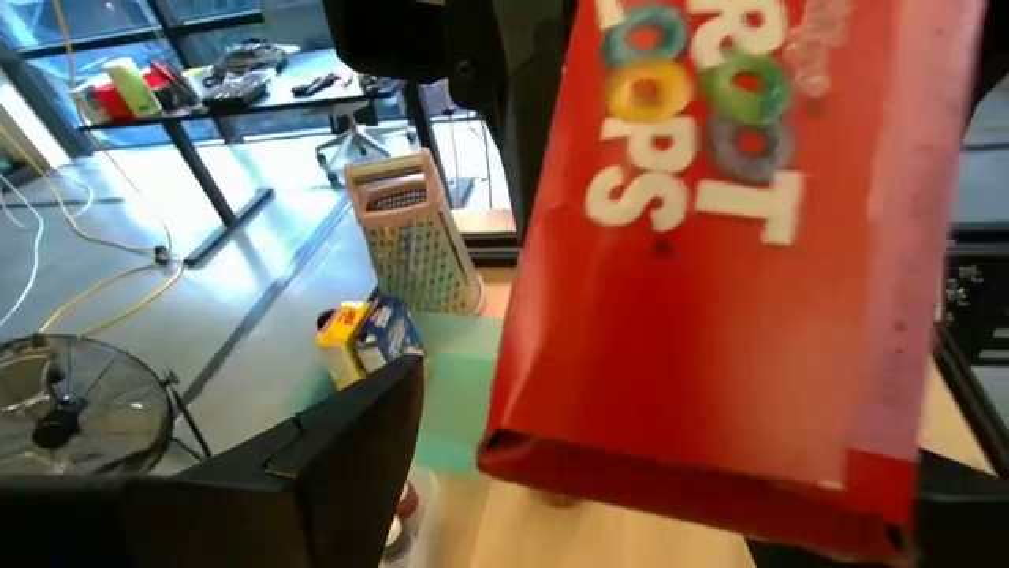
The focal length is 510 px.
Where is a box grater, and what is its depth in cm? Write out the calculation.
Pixel: (421, 262)
Edge pixels: (369, 252), (455, 224)
Size in the image = √((455 - 369)² + (252 - 224)²) = 90 px
Actual size ≈ 11.9 cm
Distance = focal length × actual size / size in the image = 510 × 11.9 / 90 = 67.4 cm
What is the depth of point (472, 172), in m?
2.847
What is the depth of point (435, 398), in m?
0.641
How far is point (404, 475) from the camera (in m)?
0.096
